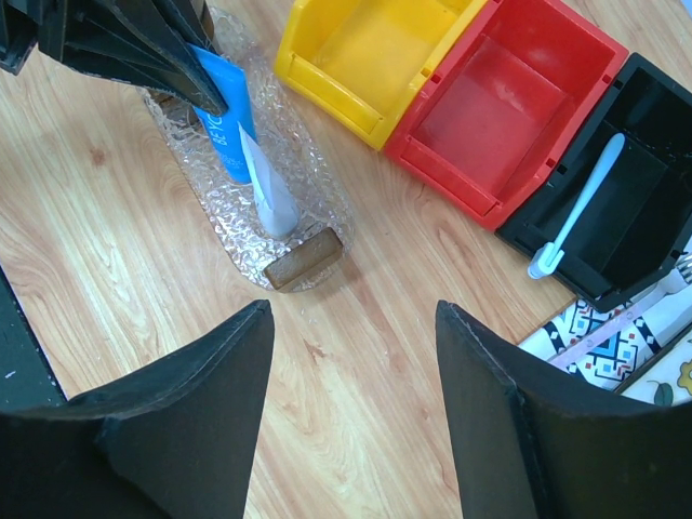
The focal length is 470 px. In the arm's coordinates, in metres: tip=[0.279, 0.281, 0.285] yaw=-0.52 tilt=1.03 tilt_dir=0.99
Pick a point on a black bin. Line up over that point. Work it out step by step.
Black bin: at (680, 130)
Spot straight below the gripper: (322, 323)
Error right in the picture: about 0.317 m
Error up in the picture: about 0.167 m
Picture right, in the arm's axes = (cos(yaw), sin(yaw)) = (cos(-0.52), sin(-0.52)) = (0.868, -0.497)
Picture up, in the arm's axes = (-sin(yaw), cos(yaw)) = (0.497, 0.868)
Move = error right * picture right + error up * picture up = 0.317 * (0.868, -0.497) + 0.167 * (0.497, 0.868) = (0.358, -0.013) m
New position = tip + move = (0.279, 0.281) + (0.358, -0.013) = (0.637, 0.268) m
Distance to move = sqrt(0.358^2 + (-0.013)^2) = 0.358 m
Already lined up (within 0.02 m)? 0.358 >= 0.02, so no
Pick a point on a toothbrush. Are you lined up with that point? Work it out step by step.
Toothbrush: at (576, 207)
Spot straight below the gripper: (322, 323)
Error right in the picture: about 0.218 m
Error up in the picture: about 0.097 m
Picture right, in the arm's axes = (cos(yaw), sin(yaw)) = (cos(-0.52), sin(-0.52)) = (0.868, -0.497)
Picture up, in the arm's axes = (-sin(yaw), cos(yaw)) = (0.497, 0.868)
Move = error right * picture right + error up * picture up = 0.218 * (0.868, -0.497) + 0.097 * (0.497, 0.868) = (0.237, -0.024) m
New position = tip + move = (0.279, 0.281) + (0.237, -0.024) = (0.516, 0.257) m
Distance to move = sqrt(0.237^2 + (-0.024)^2) = 0.238 m
Lined up (within 0.02 m)? 0.238 >= 0.02, so no
